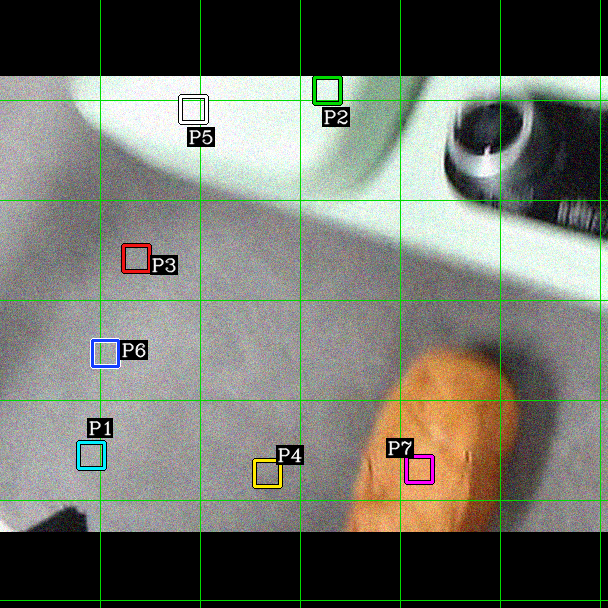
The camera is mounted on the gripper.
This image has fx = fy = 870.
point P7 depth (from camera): 31.3 cm
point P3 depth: 48.9 cm
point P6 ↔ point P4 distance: 12.8 cm
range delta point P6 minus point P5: 11.2 cm
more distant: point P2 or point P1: point P1
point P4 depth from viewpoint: 40.5 cm
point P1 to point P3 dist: 10.8 cm
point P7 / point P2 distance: 14.6 cm
